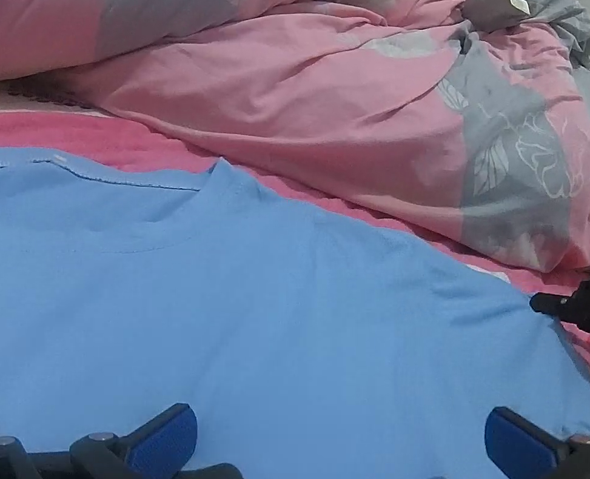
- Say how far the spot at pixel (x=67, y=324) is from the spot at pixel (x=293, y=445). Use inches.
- 3.6 in.
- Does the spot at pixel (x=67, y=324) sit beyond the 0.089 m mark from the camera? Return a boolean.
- True
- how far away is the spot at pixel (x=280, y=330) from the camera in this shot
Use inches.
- 7.6 in.
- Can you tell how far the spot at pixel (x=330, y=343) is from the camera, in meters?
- 0.196 m.
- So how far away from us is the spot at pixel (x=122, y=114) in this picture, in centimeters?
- 35.4 cm.
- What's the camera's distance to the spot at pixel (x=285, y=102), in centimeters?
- 35.5 cm.
